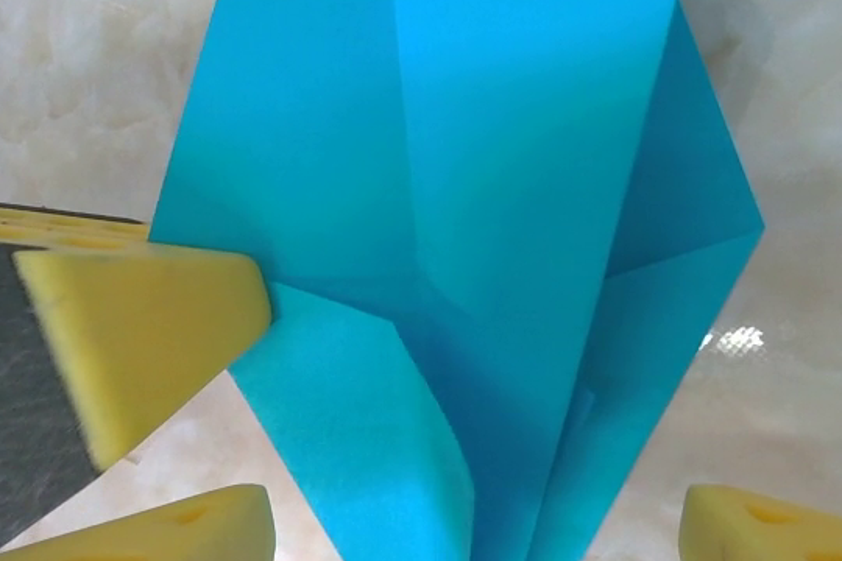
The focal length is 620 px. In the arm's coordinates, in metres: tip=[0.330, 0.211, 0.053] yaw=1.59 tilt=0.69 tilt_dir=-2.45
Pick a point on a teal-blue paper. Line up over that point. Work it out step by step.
Teal-blue paper: pixel (351, 100)
Where the gripper would land: (573, 457)
Error right in the picture ≈ -0.016 m
Error up in the picture ≈ 0.064 m
Picture right, in the arm's axes = (cos(yaw), sin(yaw)) = (cos(1.59), sin(1.59)) = (-0.019, 1.000)
Picture up, in the arm's axes = (-sin(yaw), cos(yaw)) = (-1.000, -0.019)
Move = error right × picture right + error up × picture up = -0.016 × (-0.019, 1.000) + 0.064 × (-1.000, -0.019) = (-0.064, -0.017) m
Target = tip + move = (0.330, 0.211) + (-0.064, -0.017) = (0.266, 0.194) m
Length of the move = √((-0.064)² + (-0.017)²) = 0.066 m
Lined up to begin with (within 0.02 m)? 0.066 ≥ 0.02, so no
